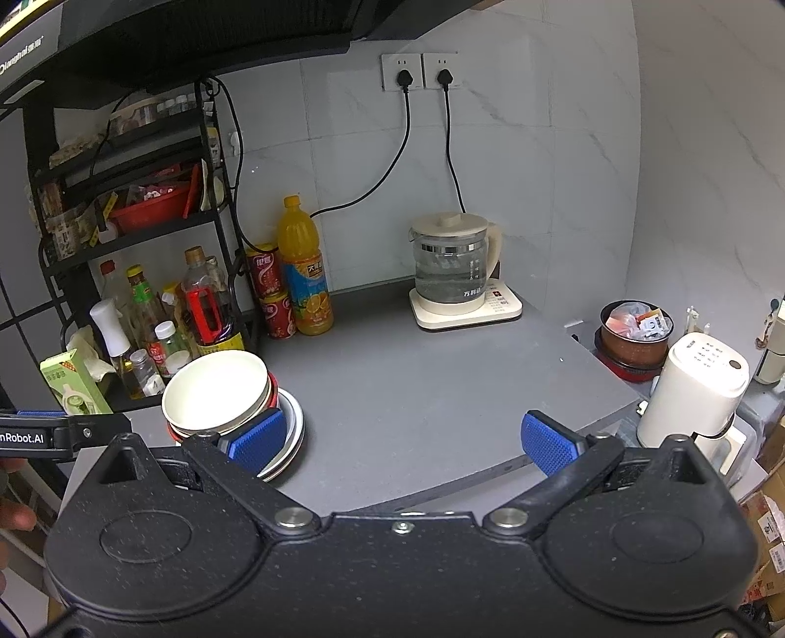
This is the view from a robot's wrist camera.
Width-wise, the tall orange juice bottle at pixel [298, 235] comes in at 0.077 metres.
The real-world distance between the red can at pixel [279, 313] and the white bowl at pixel [219, 390] is approximately 0.278 metres.
The white bowl at pixel [219, 390] appears at a camera distance of 0.461 metres.
